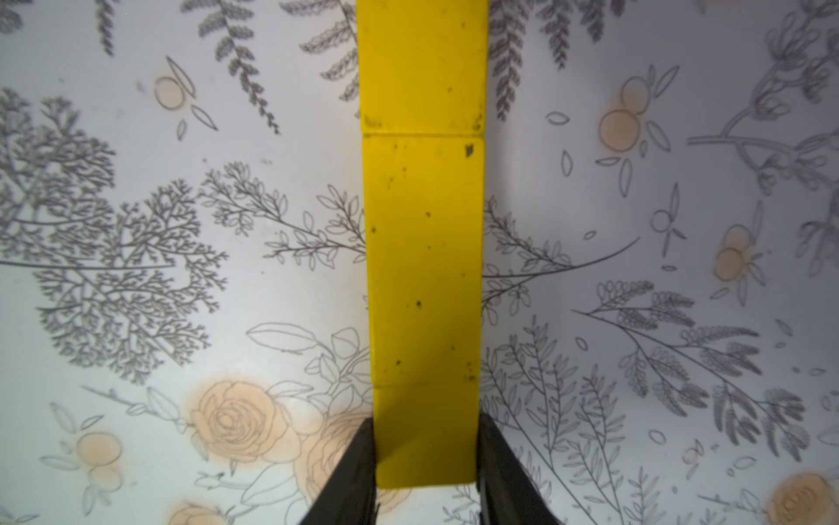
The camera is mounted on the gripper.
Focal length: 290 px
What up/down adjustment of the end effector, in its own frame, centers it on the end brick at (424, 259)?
Move 5.5 cm up.
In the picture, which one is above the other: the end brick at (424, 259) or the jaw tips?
The end brick at (424, 259) appears above the jaw tips in the picture.
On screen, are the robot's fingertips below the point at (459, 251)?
Yes.
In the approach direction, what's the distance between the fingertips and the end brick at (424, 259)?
0.5 cm more.
